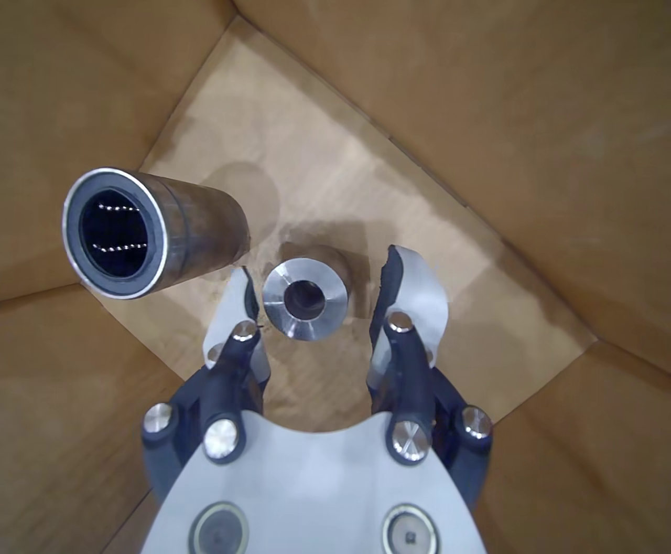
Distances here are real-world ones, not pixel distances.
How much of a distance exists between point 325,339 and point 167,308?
4.48 inches

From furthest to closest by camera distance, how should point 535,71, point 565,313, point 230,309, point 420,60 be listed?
point 565,313
point 230,309
point 420,60
point 535,71

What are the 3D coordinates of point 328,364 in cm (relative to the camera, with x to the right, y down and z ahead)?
(0.2, 6.5, 16.3)

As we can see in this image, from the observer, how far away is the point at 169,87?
137 mm

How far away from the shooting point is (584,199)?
0.204ft

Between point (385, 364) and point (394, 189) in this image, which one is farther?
point (394, 189)

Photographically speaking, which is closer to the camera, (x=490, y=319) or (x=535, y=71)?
(x=535, y=71)

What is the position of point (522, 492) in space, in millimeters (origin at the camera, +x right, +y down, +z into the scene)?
(102, 116, 112)

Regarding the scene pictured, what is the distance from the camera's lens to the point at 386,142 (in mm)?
135

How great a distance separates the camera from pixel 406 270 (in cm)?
9.4

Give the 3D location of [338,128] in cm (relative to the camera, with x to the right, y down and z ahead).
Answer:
(0.7, -7.7, 13.8)

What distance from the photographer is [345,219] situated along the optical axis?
0.478ft

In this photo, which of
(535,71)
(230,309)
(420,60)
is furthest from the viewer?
(230,309)

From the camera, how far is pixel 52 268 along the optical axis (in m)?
0.153

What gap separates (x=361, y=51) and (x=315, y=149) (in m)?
0.061

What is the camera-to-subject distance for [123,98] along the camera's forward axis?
12.0cm

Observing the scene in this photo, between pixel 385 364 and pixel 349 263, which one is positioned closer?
pixel 385 364

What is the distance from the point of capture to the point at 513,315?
0.139 metres

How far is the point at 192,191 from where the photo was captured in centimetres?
11.3

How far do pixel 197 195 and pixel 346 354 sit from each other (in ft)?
0.406

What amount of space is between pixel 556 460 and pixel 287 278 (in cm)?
16.3

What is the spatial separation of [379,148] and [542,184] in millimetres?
84

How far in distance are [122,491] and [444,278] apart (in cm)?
20.2
